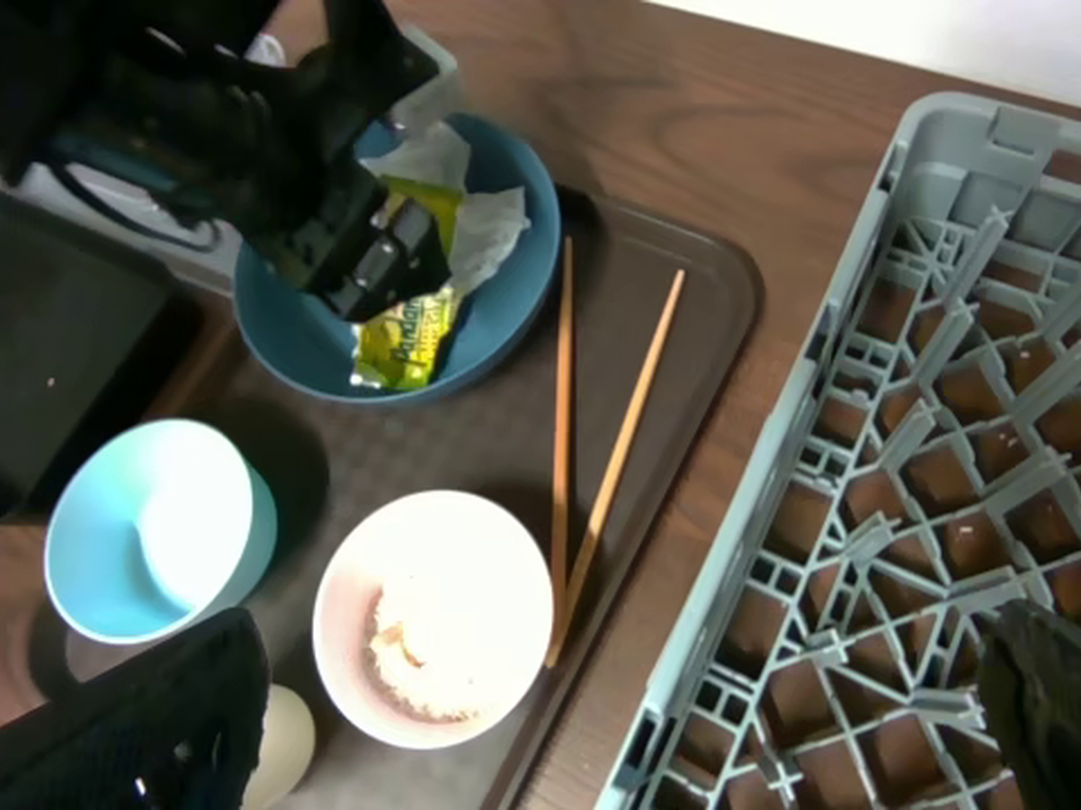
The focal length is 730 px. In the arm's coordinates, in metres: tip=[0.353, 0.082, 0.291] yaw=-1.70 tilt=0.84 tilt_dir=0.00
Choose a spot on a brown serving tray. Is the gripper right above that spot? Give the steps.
Brown serving tray: pixel (341, 457)
Going straight down, the gripper lands at: (690, 698)
Error right in the image ≈ -0.208 m
Error up in the image ≈ 0.132 m
Image right, in the arm's axes = (cos(yaw), sin(yaw)) = (cos(-1.70), sin(-1.70)) = (-0.129, -0.992)
Image up, in the arm's axes = (-sin(yaw), cos(yaw)) = (0.992, -0.129)
Move = error right × image right + error up × image up = -0.208 × (-0.129, -0.992) + 0.132 × (0.992, -0.129) = (0.158, 0.189) m
New position = tip + move = (0.353, 0.082) + (0.158, 0.189) = (0.511, 0.271) m
Length of the move = √(0.158² + 0.189²) = 0.246 m
Lined up (within 0.02 m)? 0.246 ≥ 0.02, so no
